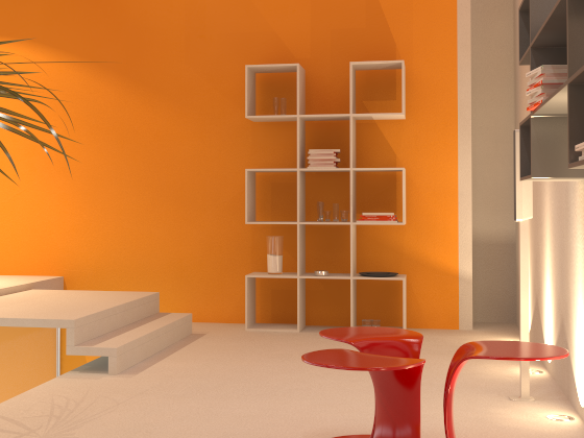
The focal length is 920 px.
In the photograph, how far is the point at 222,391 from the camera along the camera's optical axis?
15.5 feet

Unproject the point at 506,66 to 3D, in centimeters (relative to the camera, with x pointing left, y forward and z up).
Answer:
(-173, 753, 124)

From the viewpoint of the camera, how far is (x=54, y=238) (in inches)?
299

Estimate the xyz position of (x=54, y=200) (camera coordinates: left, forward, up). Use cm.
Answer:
(197, 759, 15)

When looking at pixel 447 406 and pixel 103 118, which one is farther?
pixel 103 118

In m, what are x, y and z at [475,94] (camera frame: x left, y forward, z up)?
(-1.48, 7.57, 1.01)

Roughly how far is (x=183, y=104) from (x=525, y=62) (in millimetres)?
3784

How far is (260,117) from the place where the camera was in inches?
273

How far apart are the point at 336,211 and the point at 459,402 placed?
8.57 feet

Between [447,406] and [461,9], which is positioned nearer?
[447,406]

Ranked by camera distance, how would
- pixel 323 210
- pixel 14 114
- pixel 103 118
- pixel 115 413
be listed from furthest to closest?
pixel 103 118 > pixel 323 210 > pixel 115 413 > pixel 14 114

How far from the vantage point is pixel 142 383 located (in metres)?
4.91

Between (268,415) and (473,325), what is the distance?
3506 millimetres

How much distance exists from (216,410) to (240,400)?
233mm

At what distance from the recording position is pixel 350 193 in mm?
6832

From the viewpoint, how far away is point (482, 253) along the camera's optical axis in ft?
24.9

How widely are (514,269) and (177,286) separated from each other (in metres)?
2.71

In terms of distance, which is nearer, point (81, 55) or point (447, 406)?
point (447, 406)

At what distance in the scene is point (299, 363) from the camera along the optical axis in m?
5.57

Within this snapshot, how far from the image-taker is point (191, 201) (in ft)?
24.4

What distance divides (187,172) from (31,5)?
1.96 meters

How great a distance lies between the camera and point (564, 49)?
376cm

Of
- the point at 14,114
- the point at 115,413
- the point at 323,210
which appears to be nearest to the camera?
the point at 14,114
